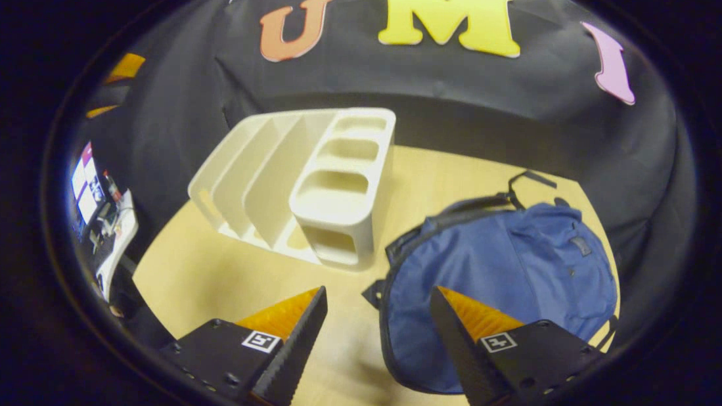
In this image, the depth of the surface at (370, 205) is roughly 9.5 in.
The surface at (353, 54) is at a depth of 19.7 in.
In this image, the depth of the surface at (469, 141) is roughly 21.9 in.
